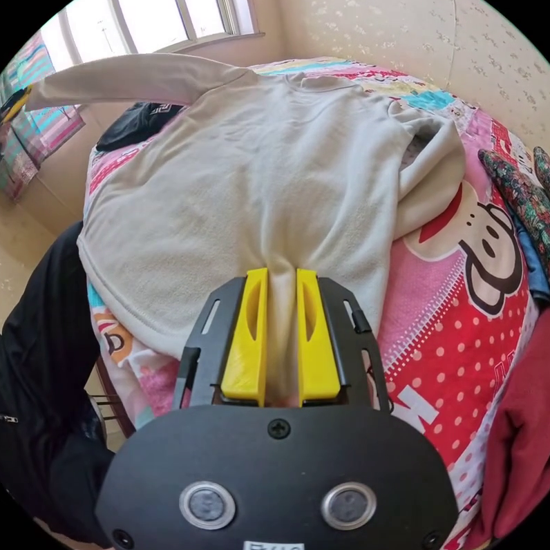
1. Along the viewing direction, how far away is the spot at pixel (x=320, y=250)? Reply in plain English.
The z-distance from the camera to the spot at pixel (x=320, y=250) is 15.0 centimetres.
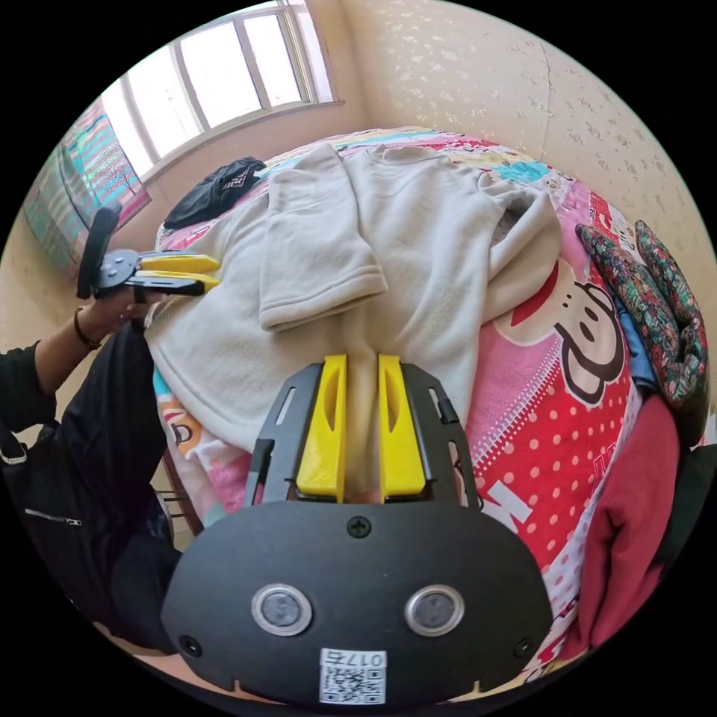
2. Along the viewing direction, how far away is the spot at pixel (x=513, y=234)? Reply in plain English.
The z-distance from the camera to the spot at pixel (x=513, y=234) is 15.1 centimetres.
